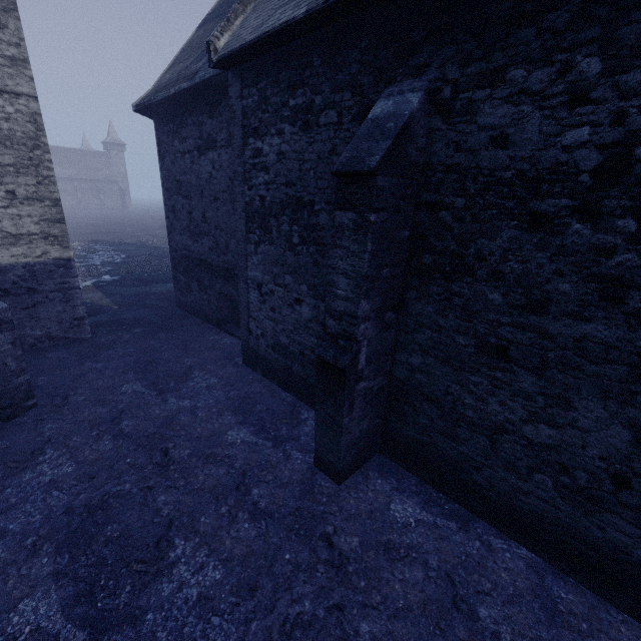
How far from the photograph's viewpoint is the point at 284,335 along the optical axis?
737 centimetres

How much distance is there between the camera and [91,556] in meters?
4.14

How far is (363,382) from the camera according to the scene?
16.2 feet

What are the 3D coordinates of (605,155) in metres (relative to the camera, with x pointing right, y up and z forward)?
(2.72, 1.57, 3.06)

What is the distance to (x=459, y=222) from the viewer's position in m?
4.13

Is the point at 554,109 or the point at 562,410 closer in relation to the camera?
the point at 554,109

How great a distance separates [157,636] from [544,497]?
189 inches

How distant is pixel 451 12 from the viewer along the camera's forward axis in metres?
3.68

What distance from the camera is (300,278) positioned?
6.55m

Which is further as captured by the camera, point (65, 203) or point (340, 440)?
point (65, 203)

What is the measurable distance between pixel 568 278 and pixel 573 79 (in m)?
1.93

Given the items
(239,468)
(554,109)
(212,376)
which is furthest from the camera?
(212,376)

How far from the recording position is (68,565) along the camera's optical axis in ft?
13.2

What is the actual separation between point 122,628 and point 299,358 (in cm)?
476

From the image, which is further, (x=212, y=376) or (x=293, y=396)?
(x=212, y=376)

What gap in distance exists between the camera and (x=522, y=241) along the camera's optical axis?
369cm

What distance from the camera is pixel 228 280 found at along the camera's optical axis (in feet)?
33.1

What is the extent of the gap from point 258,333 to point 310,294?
234cm

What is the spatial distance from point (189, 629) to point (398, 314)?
15.2 feet

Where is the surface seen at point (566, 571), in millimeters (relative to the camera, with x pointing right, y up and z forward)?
(3180, -3244, 4145)

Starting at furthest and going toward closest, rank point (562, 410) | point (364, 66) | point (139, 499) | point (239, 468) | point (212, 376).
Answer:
point (212, 376) > point (239, 468) > point (139, 499) > point (364, 66) > point (562, 410)

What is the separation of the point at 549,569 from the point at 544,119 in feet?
18.0

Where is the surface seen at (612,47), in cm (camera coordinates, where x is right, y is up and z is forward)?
(262, 245, 288)
